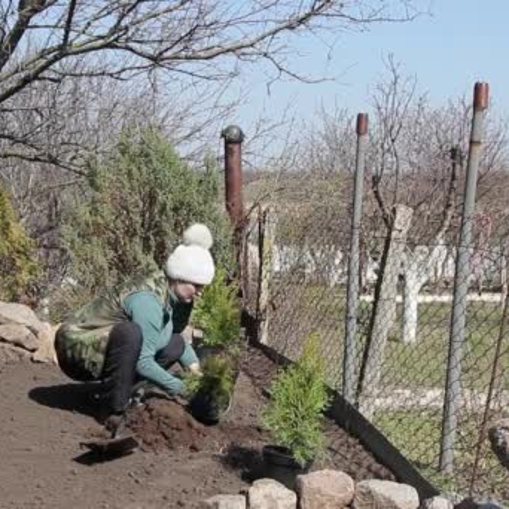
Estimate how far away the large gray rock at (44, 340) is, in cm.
732.4
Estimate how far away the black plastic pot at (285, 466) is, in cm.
425.8
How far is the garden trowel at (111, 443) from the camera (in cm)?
454.3
